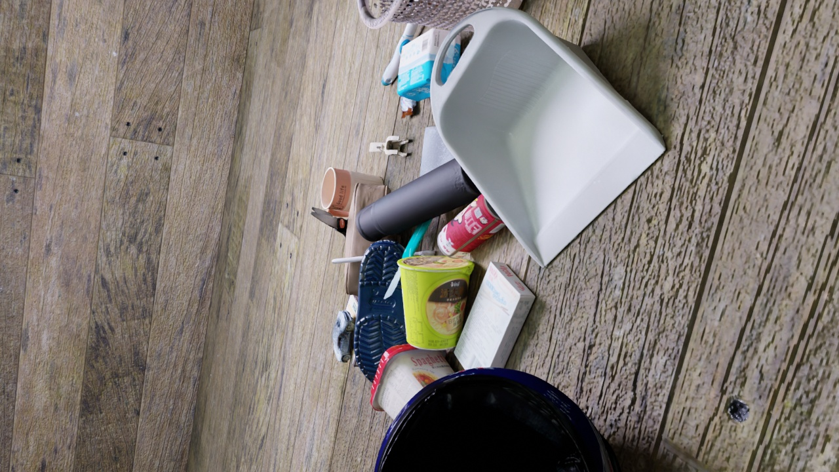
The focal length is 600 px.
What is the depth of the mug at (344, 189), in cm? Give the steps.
Edge pixels: (322, 184), (383, 184)
True size ≈ 12.4 cm
Size in the image = 383 - 322 = 61 px
Depth = focal length · true size / size in the image = 600 · 12.4 / 61 = 122.0 cm
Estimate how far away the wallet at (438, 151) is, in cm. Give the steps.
Edge pixels: (427, 126), (427, 172)
True size ≈ 7.6 cm
Size in the image = 172 - 126 = 46 px
Depth = focal length · true size / size in the image = 600 · 7.6 / 46 = 99.1 cm
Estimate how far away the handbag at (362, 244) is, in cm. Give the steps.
Edge pixels: (379, 184), (347, 294)
True size ≈ 20.9 cm
Size in the image = √((379 - 347)² + (294 - 184)²) = 115 px
Depth = focal length · true size / size in the image = 600 · 20.9 / 115 = 109.0 cm
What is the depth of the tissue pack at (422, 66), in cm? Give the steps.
Edge pixels: (429, 30), (429, 97)
True size ≈ 11.2 cm
Size in the image = 97 - 30 = 67 px
Depth = focal length · true size / size in the image = 600 · 11.2 / 67 = 100.3 cm
